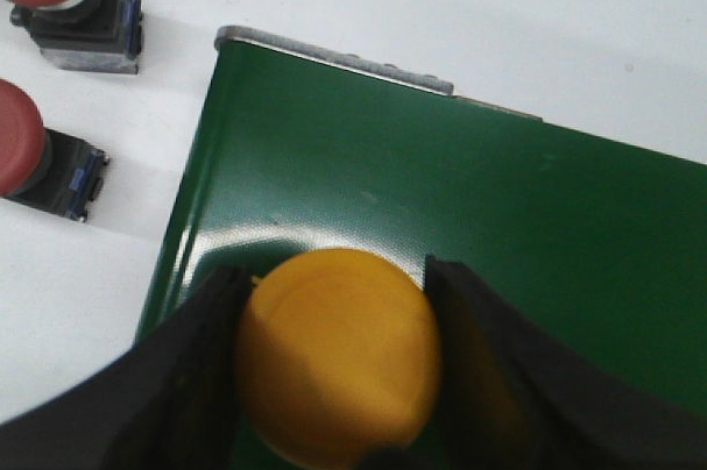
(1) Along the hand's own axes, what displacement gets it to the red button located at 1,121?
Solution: 9.6 cm to the left; 2.7 cm up; 6.7 cm forward
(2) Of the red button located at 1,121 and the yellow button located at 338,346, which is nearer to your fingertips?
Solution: the yellow button
